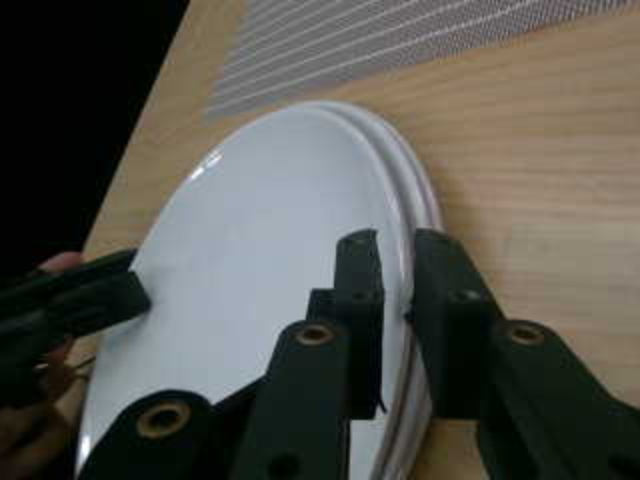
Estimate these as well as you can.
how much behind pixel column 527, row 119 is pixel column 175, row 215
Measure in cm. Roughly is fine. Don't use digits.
Eleven centimetres.
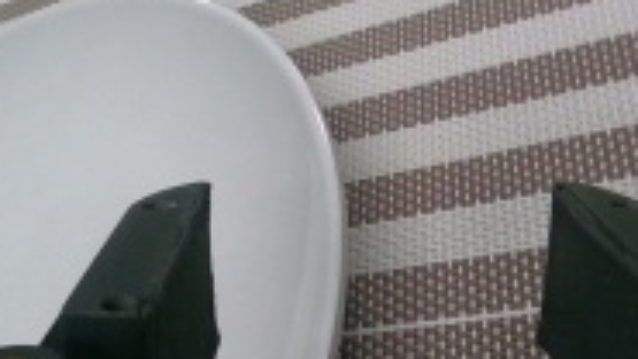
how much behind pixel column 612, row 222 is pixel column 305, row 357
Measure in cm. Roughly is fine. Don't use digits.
Four centimetres.
